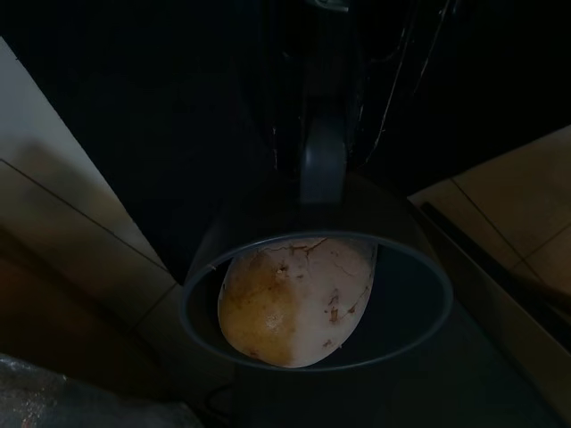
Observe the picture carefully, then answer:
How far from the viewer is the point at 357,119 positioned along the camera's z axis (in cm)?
7.6

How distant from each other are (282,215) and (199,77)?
1.948 ft

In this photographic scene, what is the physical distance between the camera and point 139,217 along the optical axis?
28.05 inches

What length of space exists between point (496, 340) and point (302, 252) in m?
0.359

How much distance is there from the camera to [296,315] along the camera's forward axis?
11.0cm

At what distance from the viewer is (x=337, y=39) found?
2.67 inches

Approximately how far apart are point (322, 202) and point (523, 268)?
95.3cm

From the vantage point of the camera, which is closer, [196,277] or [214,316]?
[196,277]

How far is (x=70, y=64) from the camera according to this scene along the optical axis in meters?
0.581

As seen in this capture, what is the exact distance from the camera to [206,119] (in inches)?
25.05

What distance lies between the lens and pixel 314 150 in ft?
0.240

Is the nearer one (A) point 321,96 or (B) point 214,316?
(A) point 321,96

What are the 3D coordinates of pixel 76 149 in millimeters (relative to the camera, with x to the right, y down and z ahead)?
(-390, -132, 642)

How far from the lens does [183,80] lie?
60.5cm

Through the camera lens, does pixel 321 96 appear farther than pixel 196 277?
No

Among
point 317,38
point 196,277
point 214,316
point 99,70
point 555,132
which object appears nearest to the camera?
point 317,38

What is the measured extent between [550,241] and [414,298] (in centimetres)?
89.5

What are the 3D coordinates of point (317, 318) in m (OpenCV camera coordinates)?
(0.010, 0.032, 0.112)

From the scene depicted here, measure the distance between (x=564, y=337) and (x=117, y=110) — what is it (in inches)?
27.76

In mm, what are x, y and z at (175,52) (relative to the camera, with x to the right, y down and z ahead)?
(-188, -283, 584)

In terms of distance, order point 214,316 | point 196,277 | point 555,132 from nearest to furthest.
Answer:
point 196,277
point 214,316
point 555,132

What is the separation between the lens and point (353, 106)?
7.4cm

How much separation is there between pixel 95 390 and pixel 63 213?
1.158ft
